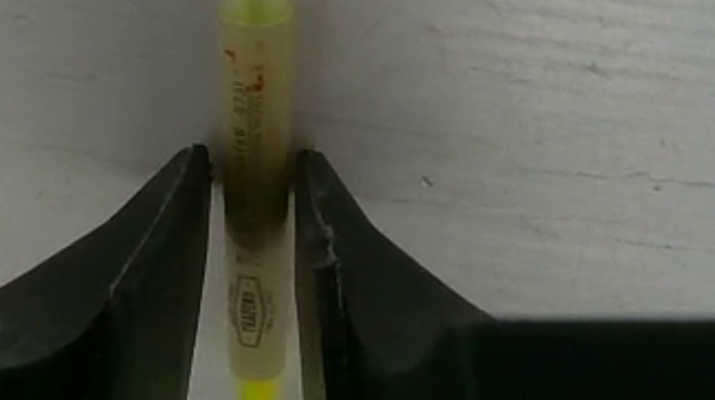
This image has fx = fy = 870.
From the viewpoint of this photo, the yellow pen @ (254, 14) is 13.0 cm away.
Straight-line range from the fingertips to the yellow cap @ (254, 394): 5.2 cm.
